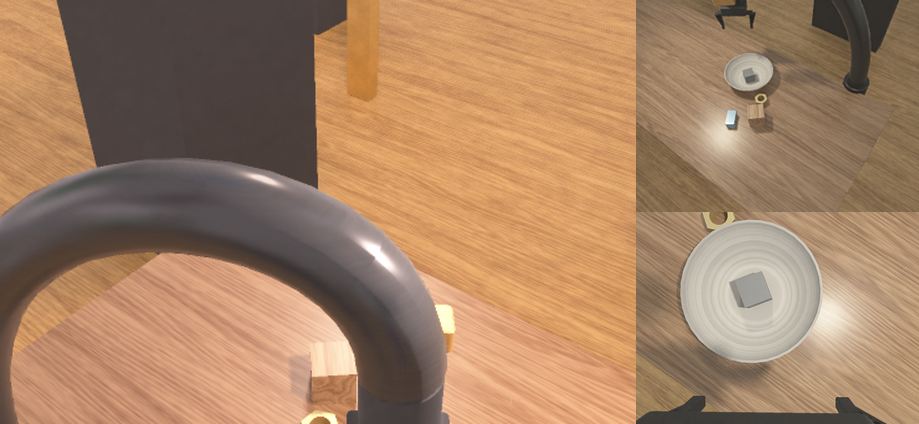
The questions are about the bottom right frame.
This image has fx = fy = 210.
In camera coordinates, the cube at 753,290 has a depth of 26.1 centimetres.
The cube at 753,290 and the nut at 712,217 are 12.5 centimetres apart.
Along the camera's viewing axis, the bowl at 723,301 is 29.7 centimetres out.
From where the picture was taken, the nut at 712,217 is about 29.0 centimetres away.
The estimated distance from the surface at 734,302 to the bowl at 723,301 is 1.6 centimetres.
